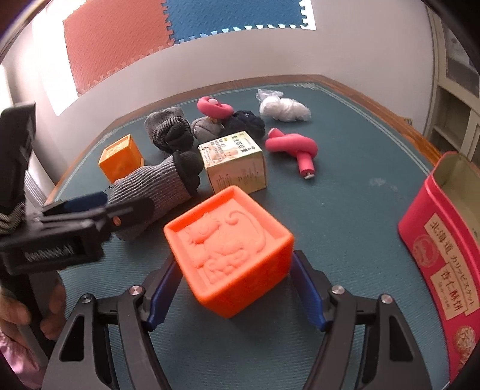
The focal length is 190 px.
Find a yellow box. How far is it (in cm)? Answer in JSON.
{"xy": [237, 163], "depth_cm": 15.1}
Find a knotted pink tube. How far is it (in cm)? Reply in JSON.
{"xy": [292, 147], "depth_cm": 17.6}
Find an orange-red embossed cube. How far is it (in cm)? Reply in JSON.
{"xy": [228, 255], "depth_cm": 8.6}
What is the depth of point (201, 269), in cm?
8.5
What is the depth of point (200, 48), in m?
0.522
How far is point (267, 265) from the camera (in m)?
0.085
